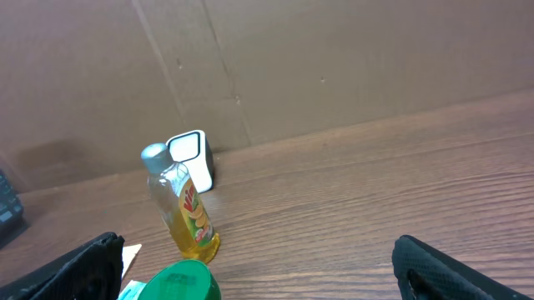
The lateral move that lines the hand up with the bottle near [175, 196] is 10.5cm left.
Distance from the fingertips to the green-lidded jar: 16.7cm.
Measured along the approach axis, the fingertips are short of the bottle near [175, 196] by 19.1cm.
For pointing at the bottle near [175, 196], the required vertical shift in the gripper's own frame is down.
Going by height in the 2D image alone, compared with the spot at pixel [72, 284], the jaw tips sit higher.
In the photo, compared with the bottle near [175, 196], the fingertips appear lower.
